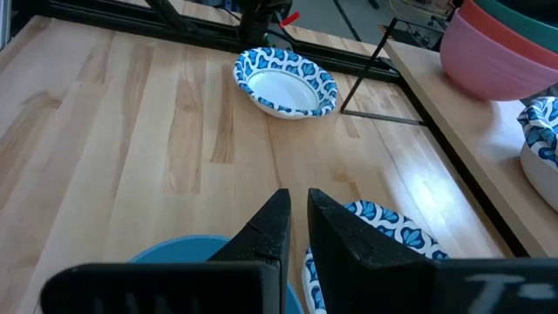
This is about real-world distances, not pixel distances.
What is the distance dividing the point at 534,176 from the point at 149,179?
0.391m

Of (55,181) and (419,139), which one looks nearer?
(55,181)

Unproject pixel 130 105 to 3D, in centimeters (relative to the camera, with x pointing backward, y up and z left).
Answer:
(-39.3, 7.0, 20.5)

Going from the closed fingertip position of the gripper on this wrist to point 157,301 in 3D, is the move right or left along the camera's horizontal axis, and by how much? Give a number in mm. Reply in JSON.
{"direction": "left", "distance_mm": 25}

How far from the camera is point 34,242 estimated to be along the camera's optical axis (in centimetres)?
25.1

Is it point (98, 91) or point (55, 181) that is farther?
point (98, 91)

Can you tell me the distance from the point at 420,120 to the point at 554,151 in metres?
0.379

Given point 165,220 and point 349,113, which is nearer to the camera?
point 165,220

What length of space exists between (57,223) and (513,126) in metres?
0.520

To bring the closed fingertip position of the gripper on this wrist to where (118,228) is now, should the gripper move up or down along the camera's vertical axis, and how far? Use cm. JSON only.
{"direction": "down", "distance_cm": 5.4}

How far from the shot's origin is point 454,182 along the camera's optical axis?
1.596 ft

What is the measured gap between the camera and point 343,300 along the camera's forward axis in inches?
2.77

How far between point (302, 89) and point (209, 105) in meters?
0.183

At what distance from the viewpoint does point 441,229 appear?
40.3 centimetres

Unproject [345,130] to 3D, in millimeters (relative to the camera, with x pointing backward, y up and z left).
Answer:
(-497, 44, -119)

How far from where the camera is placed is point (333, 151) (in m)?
0.450

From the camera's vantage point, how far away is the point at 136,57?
46.8cm

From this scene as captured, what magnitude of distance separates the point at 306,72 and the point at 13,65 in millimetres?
441

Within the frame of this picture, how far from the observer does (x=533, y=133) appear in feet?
0.818

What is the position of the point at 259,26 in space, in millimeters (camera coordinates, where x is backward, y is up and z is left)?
(-537, 244, 34)

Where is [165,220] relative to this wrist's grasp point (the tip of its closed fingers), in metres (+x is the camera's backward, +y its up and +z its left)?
(-0.190, -0.050, 0.129)

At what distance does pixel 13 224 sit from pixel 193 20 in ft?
1.530

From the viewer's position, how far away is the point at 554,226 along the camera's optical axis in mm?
235

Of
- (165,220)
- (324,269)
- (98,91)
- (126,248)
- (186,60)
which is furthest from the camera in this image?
(186,60)

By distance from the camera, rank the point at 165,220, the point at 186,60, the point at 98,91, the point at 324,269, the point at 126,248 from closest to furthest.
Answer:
the point at 324,269 → the point at 126,248 → the point at 165,220 → the point at 98,91 → the point at 186,60

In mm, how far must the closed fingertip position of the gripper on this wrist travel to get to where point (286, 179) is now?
276

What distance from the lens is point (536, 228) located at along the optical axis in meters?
0.228
